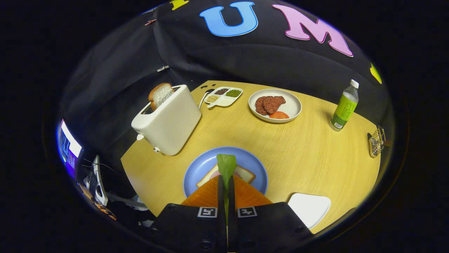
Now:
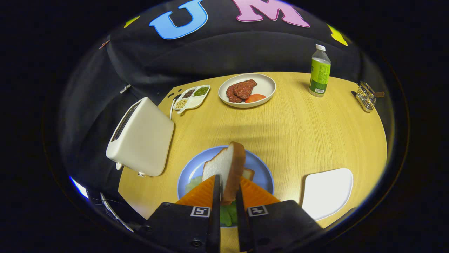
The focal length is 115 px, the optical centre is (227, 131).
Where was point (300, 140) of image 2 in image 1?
[302, 162]
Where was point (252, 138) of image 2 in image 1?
[264, 149]
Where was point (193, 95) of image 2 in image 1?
[225, 94]
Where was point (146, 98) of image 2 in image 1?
[185, 84]
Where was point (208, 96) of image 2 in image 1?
[238, 99]
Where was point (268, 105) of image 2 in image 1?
[287, 125]
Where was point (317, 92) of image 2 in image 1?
[335, 126]
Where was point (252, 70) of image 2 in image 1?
[285, 87]
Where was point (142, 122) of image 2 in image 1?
[175, 107]
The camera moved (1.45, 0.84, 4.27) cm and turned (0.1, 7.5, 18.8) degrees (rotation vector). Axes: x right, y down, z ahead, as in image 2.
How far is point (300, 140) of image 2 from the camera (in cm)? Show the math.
Same point in image 1: (302, 162)
Lens distortion: too large to triangulate
Depth: about 23.5 cm
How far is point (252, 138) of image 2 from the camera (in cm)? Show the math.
Same point in image 1: (264, 149)
Lens distortion: small
Without the rotation = (264, 149) rotated by (-0.1, -7.5, -18.8) degrees = (252, 139)
Parallax in y = 139 - 138 = 1 px, too small to triangulate
Depth: about 27.7 cm
